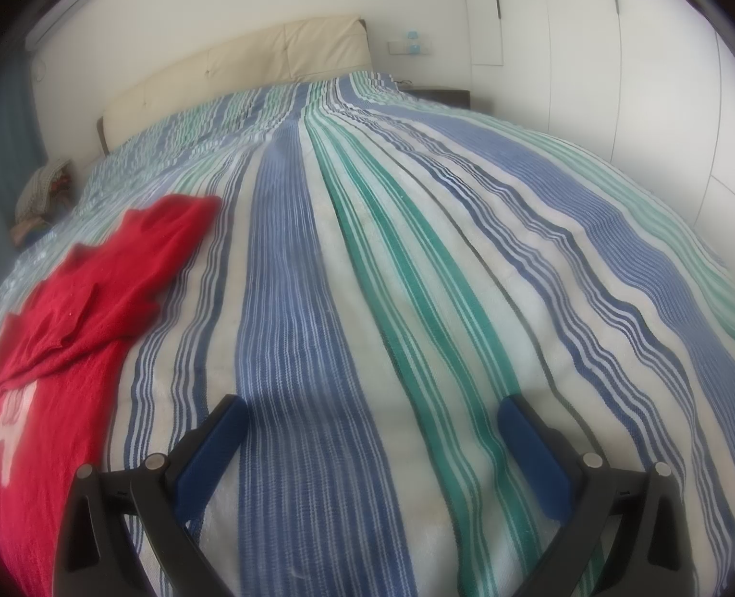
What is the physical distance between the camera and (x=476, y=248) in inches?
5.87

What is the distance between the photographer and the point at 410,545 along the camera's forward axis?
0.194 ft

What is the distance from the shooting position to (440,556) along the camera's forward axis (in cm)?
5.5

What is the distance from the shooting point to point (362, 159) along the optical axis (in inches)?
9.96

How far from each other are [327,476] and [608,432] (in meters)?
0.10

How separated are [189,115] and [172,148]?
26.1 centimetres

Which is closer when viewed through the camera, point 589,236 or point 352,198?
point 589,236

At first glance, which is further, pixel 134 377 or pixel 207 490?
pixel 134 377

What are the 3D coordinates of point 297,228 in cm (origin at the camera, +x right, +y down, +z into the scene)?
(-4.6, -4.6, 18.8)

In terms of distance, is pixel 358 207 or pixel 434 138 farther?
pixel 434 138

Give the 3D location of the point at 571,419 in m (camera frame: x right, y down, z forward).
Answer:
(0.073, 0.043, 0.081)

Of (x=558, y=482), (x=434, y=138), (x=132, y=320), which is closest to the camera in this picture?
(x=558, y=482)

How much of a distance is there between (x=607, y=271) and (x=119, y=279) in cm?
31.6

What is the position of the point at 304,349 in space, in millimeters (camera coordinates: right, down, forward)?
(-26, 21, 118)

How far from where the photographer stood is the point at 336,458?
0.08 m

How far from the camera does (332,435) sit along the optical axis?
0.291 ft

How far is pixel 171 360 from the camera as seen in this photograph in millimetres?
118

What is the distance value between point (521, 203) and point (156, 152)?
4.637 ft

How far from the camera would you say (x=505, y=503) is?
0.219 feet

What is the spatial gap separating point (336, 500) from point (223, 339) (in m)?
0.09

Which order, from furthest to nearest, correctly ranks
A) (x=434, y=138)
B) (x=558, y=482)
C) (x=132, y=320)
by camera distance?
(x=434, y=138) > (x=132, y=320) > (x=558, y=482)

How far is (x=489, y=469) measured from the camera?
77 mm

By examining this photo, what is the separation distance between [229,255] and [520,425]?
0.618 ft
